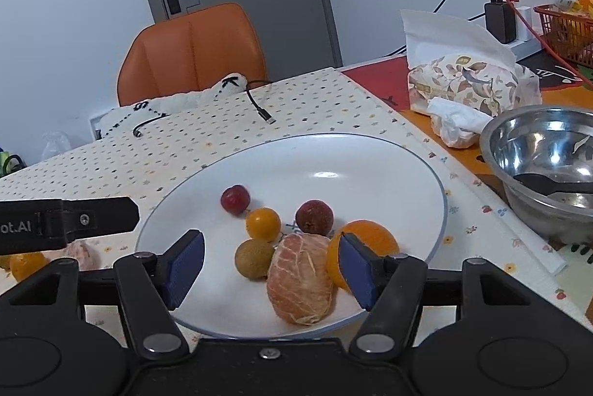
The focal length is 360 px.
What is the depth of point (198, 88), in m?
1.077
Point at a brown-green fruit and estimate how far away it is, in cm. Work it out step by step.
Position in the image: (253, 259)
Endpoints: (246, 278), (258, 240)
Size in the image = √((258 - 246)² + (278 - 240)²) = 40 px
Actual size ≈ 2.6 cm
Depth = focal length × actual size / size in the image = 360 × 2.6 / 40 = 23.4 cm
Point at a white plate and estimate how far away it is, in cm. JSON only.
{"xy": [332, 161], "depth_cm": 30.3}
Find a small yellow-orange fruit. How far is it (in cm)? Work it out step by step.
Position in the image: (263, 223)
Endpoints: (245, 225), (281, 225)
Size in the image = 281 - 245 = 36 px
Actual size ≈ 2.6 cm
Depth = focal length × actual size / size in the image = 360 × 2.6 / 36 = 26.0 cm
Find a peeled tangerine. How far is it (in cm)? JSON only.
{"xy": [301, 288], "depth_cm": 18.2}
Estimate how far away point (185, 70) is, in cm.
106.6
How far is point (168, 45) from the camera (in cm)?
105.4
